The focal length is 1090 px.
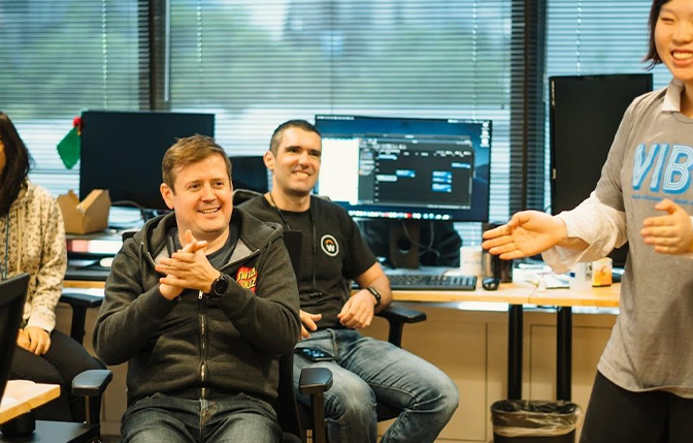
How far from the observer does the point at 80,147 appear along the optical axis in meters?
4.14

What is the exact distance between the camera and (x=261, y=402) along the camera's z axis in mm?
2705

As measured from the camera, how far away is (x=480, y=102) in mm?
4292

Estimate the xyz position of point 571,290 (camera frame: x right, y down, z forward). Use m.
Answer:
(0.74, 0.23, 3.56)

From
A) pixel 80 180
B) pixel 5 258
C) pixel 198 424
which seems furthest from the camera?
pixel 80 180

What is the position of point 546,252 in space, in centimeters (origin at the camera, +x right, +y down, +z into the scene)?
(42, 6, 228)

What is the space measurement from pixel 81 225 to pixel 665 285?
2.58m

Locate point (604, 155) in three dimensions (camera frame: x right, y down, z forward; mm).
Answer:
(864, -221, 3645)

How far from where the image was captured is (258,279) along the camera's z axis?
2787 millimetres

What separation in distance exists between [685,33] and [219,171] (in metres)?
1.21

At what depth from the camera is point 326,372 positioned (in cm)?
280

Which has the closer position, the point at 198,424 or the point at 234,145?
the point at 198,424

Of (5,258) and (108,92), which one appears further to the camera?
(108,92)

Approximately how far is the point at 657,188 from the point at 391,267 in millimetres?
1953

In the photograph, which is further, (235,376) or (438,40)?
(438,40)

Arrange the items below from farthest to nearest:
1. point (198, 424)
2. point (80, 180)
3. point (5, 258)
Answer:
1. point (80, 180)
2. point (5, 258)
3. point (198, 424)

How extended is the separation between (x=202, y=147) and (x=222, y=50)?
184cm

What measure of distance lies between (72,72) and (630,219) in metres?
3.10

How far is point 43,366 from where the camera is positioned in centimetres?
341

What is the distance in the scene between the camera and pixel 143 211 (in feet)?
13.7

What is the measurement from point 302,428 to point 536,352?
1.33 meters

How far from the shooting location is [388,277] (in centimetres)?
368

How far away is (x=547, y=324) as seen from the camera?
3.93 meters
